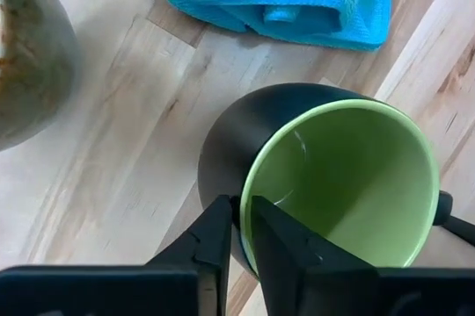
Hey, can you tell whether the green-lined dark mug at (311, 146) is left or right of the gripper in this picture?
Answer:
right
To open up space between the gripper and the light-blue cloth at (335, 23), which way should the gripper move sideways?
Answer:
left
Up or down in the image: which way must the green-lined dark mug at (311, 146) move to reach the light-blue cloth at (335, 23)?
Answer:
up
